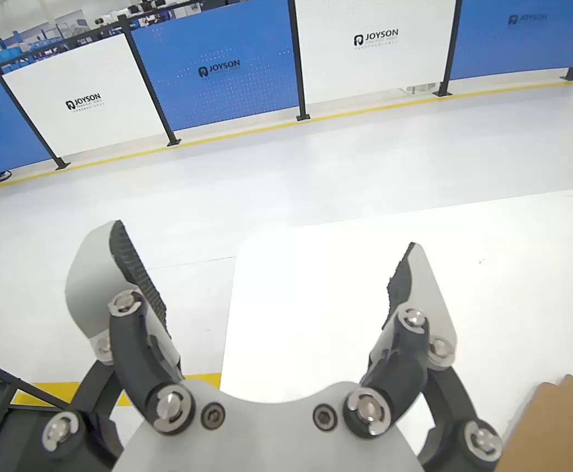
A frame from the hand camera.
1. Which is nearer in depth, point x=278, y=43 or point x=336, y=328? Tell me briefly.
It's point x=336, y=328.
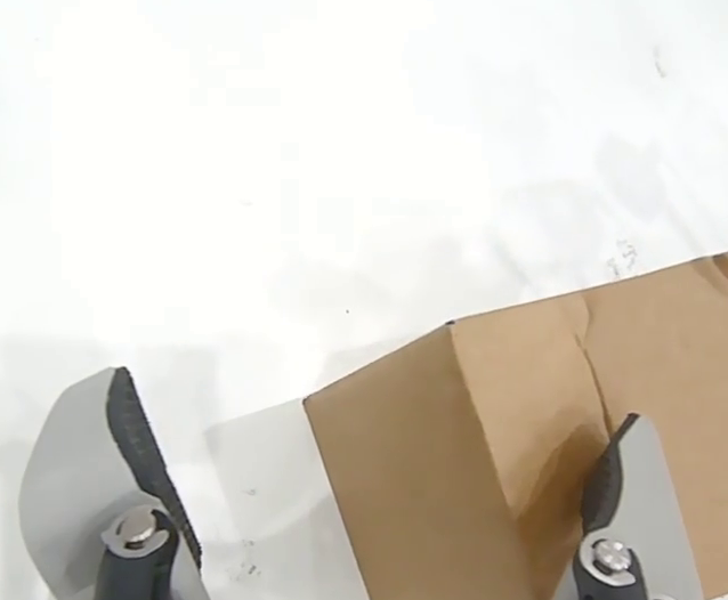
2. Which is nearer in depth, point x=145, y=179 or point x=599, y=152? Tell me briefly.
It's point x=145, y=179.
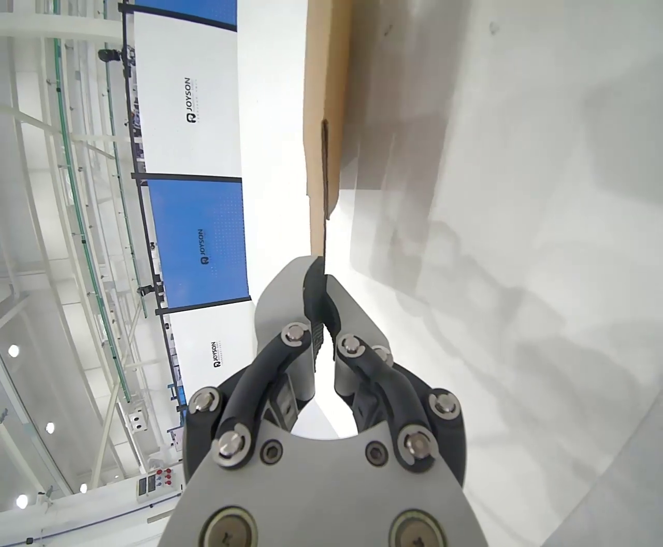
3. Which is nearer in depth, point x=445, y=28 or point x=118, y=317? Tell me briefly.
It's point x=445, y=28.
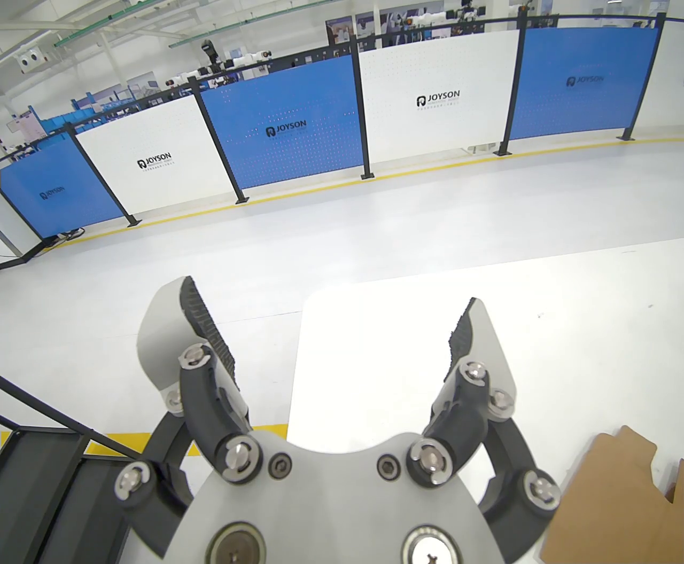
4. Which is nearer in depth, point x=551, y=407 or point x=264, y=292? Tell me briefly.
It's point x=551, y=407.
